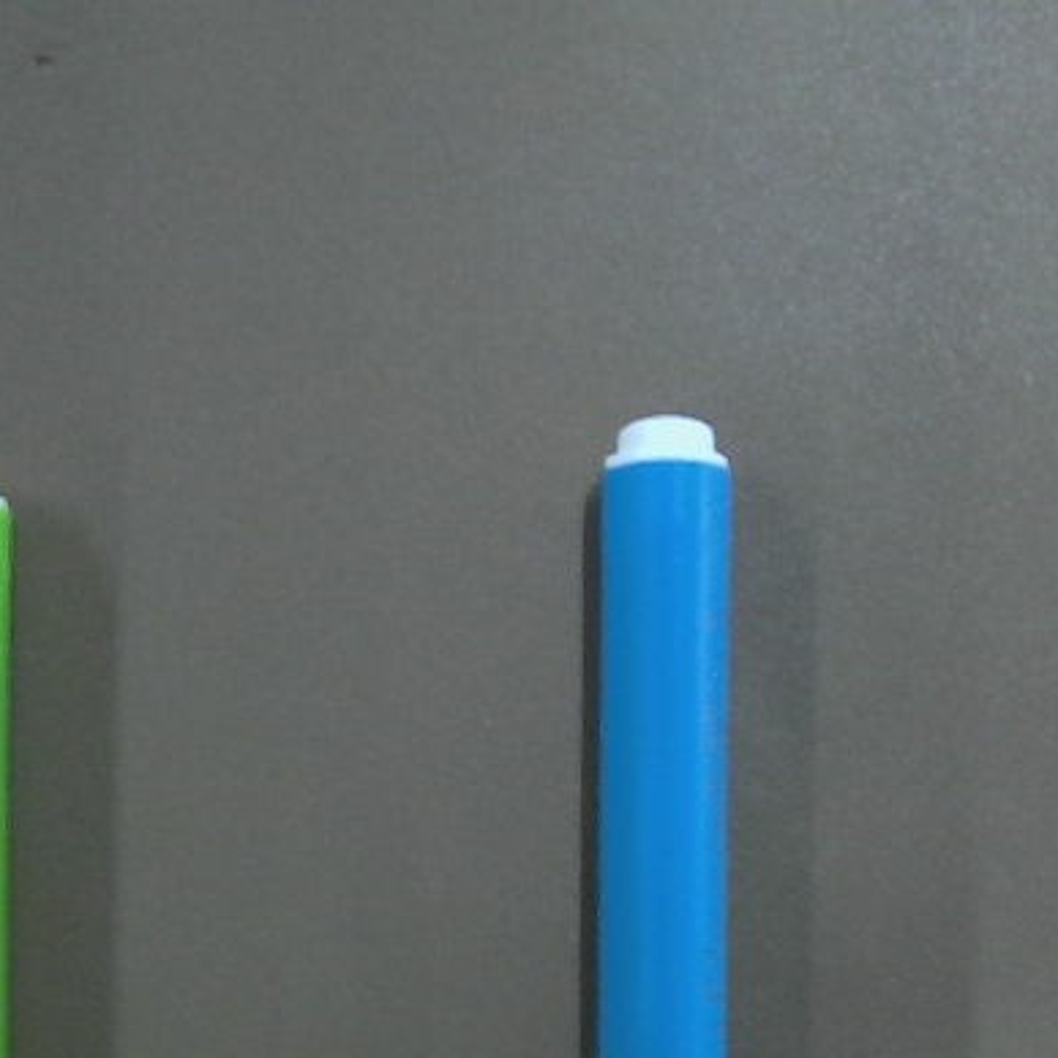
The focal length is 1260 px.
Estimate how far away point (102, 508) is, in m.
0.162
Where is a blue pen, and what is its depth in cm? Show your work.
Location: (666, 484)
Edges: (602, 862), (724, 863)
Apparent size = √((724 - 602)² + (863 - 862)²) = 122 px
Real size ≈ 1.4 cm
Depth = focal length · real size / apparent size = 1260 · 1.4 / 122 = 14.5 cm
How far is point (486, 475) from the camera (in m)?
0.162
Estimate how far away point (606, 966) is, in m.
0.150
